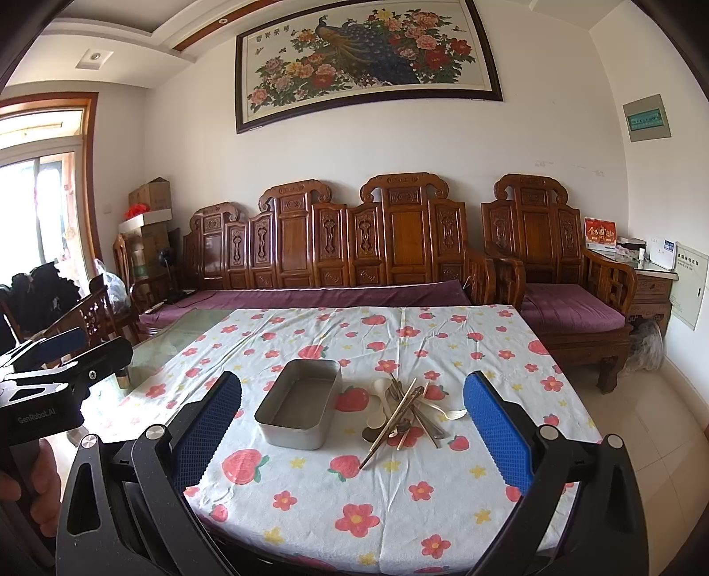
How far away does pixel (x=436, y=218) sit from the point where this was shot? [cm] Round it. Around 146 cm.
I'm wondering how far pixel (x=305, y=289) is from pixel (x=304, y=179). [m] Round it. I get 0.72 m.
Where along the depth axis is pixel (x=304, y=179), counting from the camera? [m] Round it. I'd say 1.63 m.
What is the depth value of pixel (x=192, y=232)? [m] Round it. It's roughly 1.88 m from the lens.
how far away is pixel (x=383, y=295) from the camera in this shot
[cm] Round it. I'd say 140 cm.
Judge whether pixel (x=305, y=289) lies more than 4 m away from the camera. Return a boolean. false
